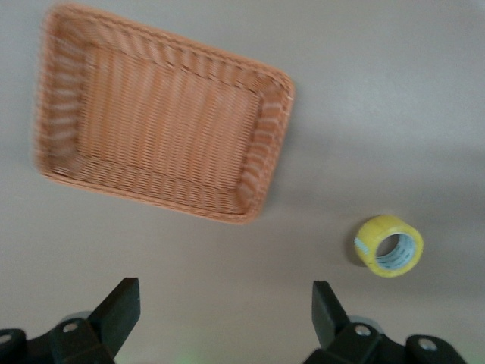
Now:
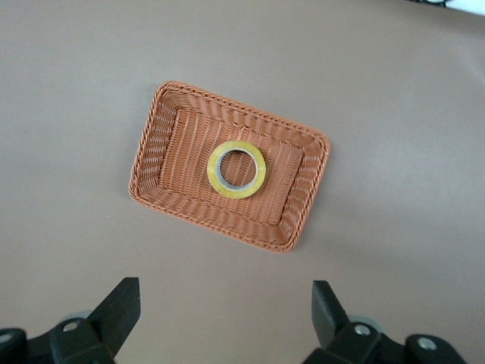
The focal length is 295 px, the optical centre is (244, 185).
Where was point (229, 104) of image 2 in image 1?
[158, 36]
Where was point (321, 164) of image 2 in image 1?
[284, 111]
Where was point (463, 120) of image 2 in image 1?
[446, 47]
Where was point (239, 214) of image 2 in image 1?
[188, 181]
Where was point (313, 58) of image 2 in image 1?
out of view
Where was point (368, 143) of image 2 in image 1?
[339, 82]
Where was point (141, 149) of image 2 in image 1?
[42, 107]
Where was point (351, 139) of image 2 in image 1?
[318, 77]
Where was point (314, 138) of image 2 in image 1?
[273, 79]
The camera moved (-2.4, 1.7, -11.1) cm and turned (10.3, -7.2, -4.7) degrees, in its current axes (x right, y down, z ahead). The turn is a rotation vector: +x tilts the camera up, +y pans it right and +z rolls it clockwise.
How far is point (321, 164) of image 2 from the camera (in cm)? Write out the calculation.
In image 1: (284, 111)
Lens distortion: small
Corrected for the turn = (284, 111) rotated by (-10.3, 7.2, 4.7) degrees = (325, 169)
Shift in y = 169 - 164 = 5 px, too small to triangulate
Depth by eye ≈ 54.5 cm
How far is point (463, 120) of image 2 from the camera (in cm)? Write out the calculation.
In image 1: (446, 47)
Lens distortion: small
Corrected for the turn = (446, 47) rotated by (-10.3, 7.2, 4.7) degrees = (500, 116)
Shift in x = 500 - 463 = 37 px
Pixels from centre = 500 - 244 = 256 px
Depth = (focal length × move right - pixels from centre × move ahead) / shift = (295 × (-2.4) - 256 × (-11.1)) / 37 = (-708 - (-2841.6)) / 37 = 2133.6 / 37 = 57.7 cm
